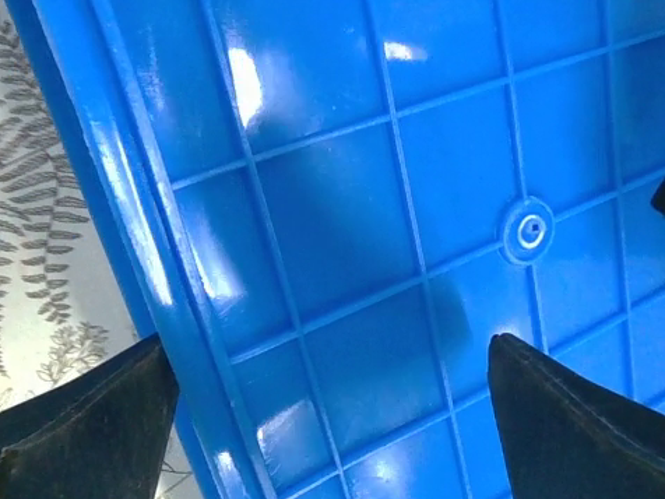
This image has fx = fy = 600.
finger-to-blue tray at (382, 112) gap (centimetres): 5.6
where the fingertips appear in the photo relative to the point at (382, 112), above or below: below
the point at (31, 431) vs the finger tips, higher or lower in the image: lower
